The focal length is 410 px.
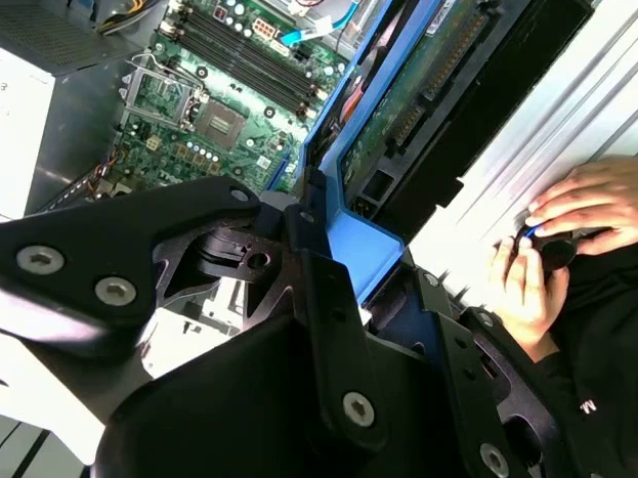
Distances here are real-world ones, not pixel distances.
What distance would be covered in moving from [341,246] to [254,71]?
0.314m

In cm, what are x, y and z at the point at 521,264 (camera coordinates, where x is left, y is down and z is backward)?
(-23.4, 2.9, -46.4)

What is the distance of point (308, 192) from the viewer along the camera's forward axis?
0.142 meters

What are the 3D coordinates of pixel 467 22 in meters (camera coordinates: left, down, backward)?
(-0.041, -0.060, -0.112)

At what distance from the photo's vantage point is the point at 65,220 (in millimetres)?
75

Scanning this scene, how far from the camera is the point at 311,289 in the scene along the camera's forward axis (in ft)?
0.280

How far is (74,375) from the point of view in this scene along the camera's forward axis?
63 mm

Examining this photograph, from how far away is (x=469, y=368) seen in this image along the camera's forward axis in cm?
9.0

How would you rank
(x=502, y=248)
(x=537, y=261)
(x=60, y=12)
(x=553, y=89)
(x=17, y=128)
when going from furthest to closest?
(x=502, y=248)
(x=537, y=261)
(x=553, y=89)
(x=60, y=12)
(x=17, y=128)

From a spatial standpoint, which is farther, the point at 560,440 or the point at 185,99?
the point at 185,99

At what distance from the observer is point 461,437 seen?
0.072 m

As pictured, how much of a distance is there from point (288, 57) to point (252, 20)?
0.045 meters

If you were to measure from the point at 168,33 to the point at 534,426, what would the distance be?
15.73 inches

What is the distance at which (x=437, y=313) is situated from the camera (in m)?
0.106

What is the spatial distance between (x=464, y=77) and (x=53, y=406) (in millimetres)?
121

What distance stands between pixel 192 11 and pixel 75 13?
0.111 meters

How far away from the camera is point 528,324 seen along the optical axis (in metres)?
0.506

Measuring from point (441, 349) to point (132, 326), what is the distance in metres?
0.065

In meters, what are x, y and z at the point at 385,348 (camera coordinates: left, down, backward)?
(-0.015, 0.025, -0.092)

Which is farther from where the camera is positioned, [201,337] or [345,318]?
[201,337]

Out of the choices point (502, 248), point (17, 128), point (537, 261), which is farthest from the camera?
point (502, 248)

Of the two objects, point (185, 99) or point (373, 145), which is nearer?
point (373, 145)

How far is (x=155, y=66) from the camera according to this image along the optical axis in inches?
15.18
